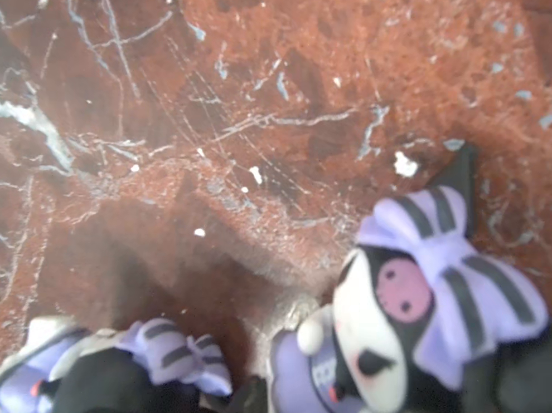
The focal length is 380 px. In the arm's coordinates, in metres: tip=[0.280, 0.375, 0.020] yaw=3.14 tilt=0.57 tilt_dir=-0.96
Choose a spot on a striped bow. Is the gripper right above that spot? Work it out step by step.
Striped bow: pixel (464, 290)
Where the gripper would land: (323, 393)
Offset right in the picture: about 0.033 m
Offset up in the picture: about 0.034 m
Picture right, in the arm's axes = (cos(yaw), sin(yaw)) = (cos(3.14), sin(3.14)) = (-1.000, 0.002)
Picture up, in the arm's axes = (-sin(yaw), cos(yaw)) = (-0.002, -1.000)
Move = offset right * picture right + offset up * picture up = 0.033 * (-1.000, 0.002) + 0.034 * (-0.002, -1.000) = (-0.033, -0.034) m
New position = tip + move = (0.280, 0.375) + (-0.033, -0.034) = (0.247, 0.341) m
Length of the move = sqrt((-0.033)^2 + (-0.034)^2) = 0.047 m
Lined up (within 0.02 m)? 0.047 >= 0.02, so no
